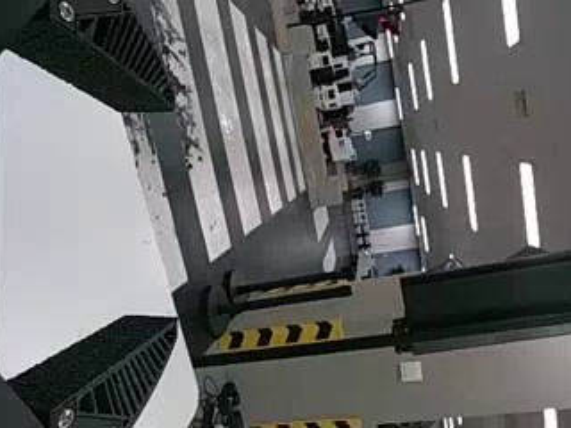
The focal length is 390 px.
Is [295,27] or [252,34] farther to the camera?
[295,27]

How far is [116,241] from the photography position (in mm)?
575

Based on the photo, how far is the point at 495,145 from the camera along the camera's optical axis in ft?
14.846

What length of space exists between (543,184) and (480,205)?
7.368ft

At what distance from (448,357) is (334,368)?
0.685m

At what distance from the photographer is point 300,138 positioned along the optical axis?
6.631 m

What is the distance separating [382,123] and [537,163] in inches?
409.89

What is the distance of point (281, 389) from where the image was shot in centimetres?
244.4

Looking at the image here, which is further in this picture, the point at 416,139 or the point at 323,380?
the point at 416,139

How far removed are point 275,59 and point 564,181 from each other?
4138 millimetres

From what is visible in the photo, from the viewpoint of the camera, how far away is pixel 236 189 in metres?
3.279

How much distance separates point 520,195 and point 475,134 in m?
1.576

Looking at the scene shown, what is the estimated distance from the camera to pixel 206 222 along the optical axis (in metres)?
2.629

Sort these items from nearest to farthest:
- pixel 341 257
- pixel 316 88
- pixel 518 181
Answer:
pixel 518 181 < pixel 316 88 < pixel 341 257

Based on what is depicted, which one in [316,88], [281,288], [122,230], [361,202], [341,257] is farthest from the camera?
[361,202]

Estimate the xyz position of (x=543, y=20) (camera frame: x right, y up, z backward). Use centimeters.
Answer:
(209.0, 157.7, -293.6)

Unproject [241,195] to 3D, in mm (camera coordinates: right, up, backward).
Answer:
(-368, 163, -3387)

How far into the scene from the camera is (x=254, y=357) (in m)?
1.614

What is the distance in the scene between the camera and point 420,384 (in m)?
2.255

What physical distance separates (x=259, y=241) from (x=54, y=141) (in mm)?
3178

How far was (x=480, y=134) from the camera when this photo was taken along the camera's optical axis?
5056mm

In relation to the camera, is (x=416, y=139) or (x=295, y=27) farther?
(x=416, y=139)

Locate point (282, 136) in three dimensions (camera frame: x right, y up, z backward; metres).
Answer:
(-0.025, 1.056, -5.286)
